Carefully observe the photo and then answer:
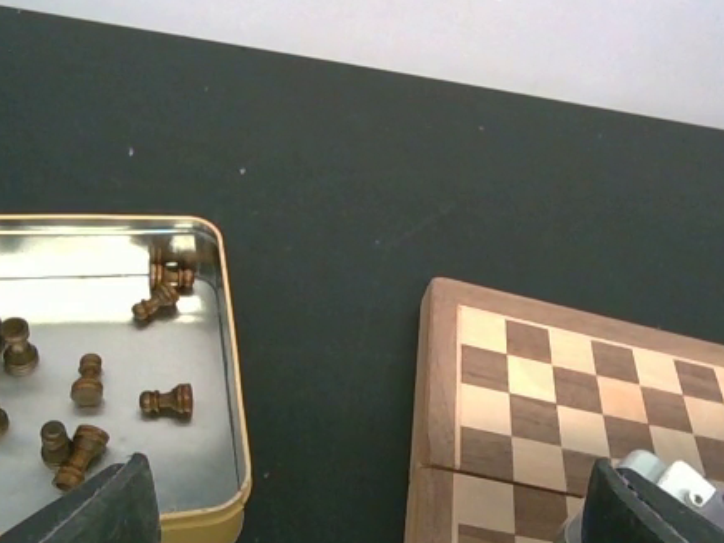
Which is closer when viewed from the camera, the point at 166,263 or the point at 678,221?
the point at 166,263

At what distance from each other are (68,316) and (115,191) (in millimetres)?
118

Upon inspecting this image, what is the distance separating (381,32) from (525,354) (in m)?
0.400

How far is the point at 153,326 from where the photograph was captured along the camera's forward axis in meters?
0.395

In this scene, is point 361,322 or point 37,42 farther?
point 37,42

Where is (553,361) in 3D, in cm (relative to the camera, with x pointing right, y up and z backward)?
(12.3, -5.8, -41.7)

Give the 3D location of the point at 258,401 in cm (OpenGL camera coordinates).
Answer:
(-6.0, -7.5, -37.9)

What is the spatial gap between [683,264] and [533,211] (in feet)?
0.449

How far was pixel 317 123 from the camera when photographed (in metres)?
0.579

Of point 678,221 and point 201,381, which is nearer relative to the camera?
point 201,381

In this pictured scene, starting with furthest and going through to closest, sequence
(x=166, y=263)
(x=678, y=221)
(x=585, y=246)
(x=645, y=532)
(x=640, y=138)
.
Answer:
(x=640, y=138), (x=678, y=221), (x=585, y=246), (x=166, y=263), (x=645, y=532)

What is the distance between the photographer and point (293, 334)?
0.417 meters

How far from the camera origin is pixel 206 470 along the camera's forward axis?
1.120 feet

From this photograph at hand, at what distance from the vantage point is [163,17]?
2.103ft

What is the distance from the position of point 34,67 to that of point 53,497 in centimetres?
38.5

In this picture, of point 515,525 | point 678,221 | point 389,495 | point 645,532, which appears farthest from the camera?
point 678,221

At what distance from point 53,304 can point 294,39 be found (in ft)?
1.304

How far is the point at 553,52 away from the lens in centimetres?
69.6

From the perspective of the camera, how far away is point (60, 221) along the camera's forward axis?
0.375 m

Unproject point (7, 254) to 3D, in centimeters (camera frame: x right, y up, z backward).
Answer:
(-20.7, 1.0, -38.1)

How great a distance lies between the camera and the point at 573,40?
2.257ft

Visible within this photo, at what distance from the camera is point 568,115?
689 mm

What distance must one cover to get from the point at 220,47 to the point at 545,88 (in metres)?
0.357
